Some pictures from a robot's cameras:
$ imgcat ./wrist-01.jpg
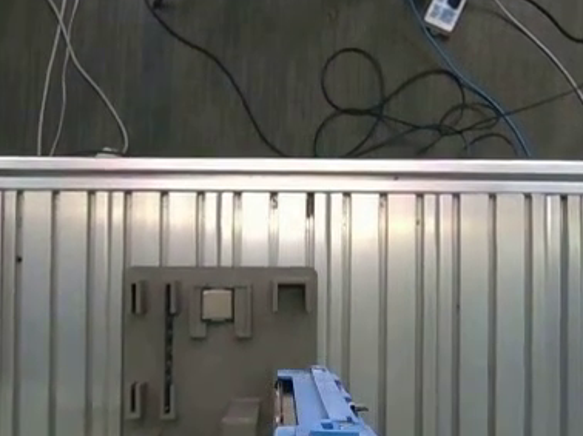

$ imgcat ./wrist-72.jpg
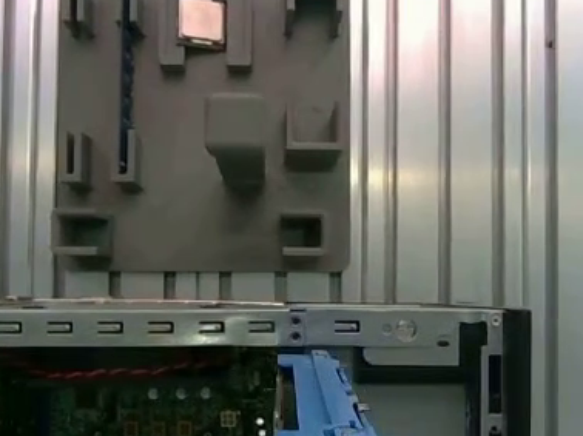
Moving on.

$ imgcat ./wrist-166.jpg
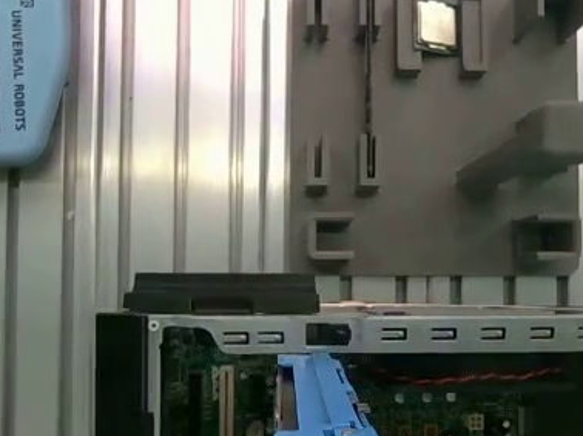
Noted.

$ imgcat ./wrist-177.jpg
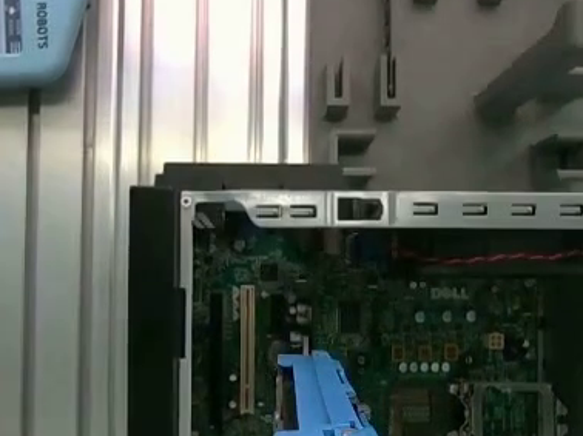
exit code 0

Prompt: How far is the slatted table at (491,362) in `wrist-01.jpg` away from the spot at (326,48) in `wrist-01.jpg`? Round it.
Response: Approximately 109 cm

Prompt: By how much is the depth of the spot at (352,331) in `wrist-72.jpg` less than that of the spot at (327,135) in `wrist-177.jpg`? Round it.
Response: 18 cm

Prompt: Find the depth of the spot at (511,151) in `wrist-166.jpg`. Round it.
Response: Approximately 35 cm

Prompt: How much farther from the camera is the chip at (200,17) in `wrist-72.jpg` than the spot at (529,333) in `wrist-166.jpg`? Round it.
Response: 18 cm

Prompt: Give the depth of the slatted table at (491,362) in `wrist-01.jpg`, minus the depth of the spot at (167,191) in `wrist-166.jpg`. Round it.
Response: 21 cm

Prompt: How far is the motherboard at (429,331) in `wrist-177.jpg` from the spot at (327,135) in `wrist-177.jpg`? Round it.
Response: Approximately 16 cm

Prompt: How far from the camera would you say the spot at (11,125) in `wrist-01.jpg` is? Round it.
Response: Approximately 154 cm

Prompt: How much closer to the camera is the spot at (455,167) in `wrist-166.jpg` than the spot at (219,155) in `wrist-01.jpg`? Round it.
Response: 109 cm

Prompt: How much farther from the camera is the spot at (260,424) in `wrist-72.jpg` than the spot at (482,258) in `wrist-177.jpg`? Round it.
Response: 13 cm

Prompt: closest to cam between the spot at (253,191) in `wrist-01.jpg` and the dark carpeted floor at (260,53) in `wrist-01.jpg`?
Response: The spot at (253,191) in `wrist-01.jpg`

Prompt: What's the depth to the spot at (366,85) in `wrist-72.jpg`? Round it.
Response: Approximately 46 cm

